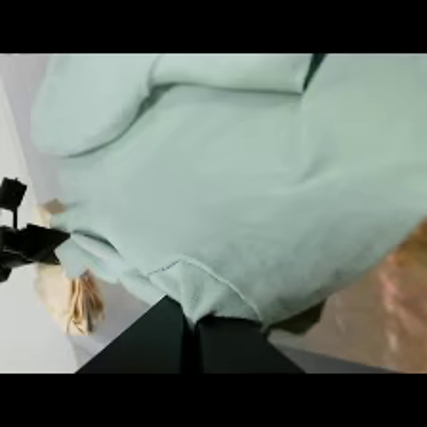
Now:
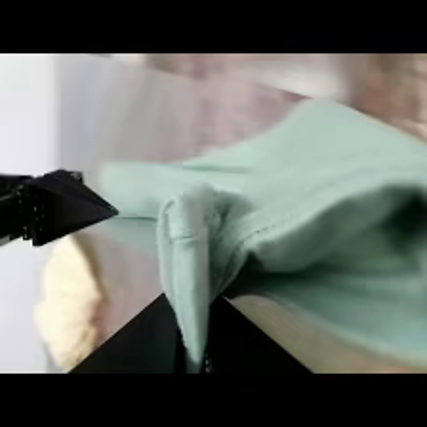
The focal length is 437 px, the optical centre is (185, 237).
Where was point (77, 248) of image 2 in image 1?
[39, 220]
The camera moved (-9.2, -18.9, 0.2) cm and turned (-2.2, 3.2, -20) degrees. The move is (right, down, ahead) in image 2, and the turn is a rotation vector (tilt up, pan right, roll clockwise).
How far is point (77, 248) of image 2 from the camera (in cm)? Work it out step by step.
In image 1: (39, 220)
Lens distortion: small
Corrected for the turn = (39, 220) rotated by (2.2, -3.2, 20) degrees = (29, 149)
Shift in y = 149 - 248 = -99 px
Pixels from centre = 149 - 237 = -88 px
Depth = (focal length * move down - pixels from centre * move ahead) / shift = (437 * (-18.9) - (-88) * 0.2) / (-99) = (-8259.3 - (-17.6)) / (-99) = -8241.7 / (-99) = 83.2 cm
